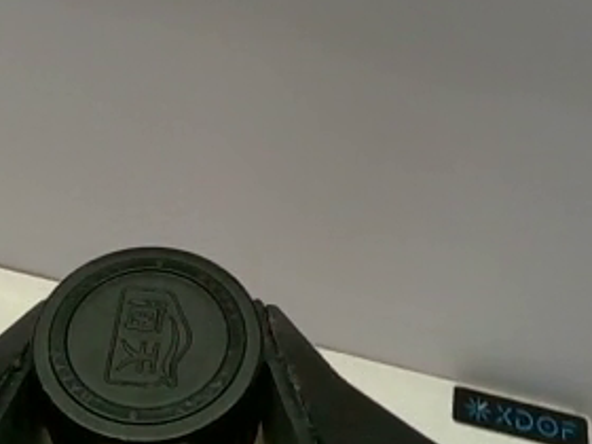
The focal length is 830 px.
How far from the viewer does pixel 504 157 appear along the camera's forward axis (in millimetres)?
519

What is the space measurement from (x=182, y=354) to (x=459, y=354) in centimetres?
59.4

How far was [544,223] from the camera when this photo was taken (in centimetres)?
55.7

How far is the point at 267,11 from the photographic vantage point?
0.463 m

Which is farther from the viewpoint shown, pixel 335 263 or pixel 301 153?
pixel 335 263

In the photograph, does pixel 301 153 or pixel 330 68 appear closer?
pixel 330 68

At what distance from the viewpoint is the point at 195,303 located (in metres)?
0.120

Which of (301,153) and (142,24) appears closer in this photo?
(142,24)

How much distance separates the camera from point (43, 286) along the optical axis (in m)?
0.695

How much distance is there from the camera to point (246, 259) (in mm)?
635

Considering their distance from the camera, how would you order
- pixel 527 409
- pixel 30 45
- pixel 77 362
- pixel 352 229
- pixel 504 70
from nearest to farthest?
pixel 77 362 → pixel 504 70 → pixel 30 45 → pixel 352 229 → pixel 527 409

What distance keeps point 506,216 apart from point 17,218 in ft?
1.207

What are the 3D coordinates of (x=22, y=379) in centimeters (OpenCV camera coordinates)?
(-3.6, 2.1, 10.6)

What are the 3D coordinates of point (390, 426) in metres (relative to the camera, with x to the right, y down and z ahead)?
(0.010, 0.022, 0.093)

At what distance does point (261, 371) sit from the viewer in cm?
11.6

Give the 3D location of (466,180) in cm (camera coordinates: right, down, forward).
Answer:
(10.5, -2.6, 53.8)

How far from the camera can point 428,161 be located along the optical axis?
1.738 feet

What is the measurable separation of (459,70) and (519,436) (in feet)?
1.139

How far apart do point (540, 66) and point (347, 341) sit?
12.14 inches

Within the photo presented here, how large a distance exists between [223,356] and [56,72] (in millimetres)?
444

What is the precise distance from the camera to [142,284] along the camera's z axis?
12.0 cm

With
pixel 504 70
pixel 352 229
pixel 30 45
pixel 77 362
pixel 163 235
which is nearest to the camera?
pixel 77 362

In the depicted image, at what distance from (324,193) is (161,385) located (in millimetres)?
459
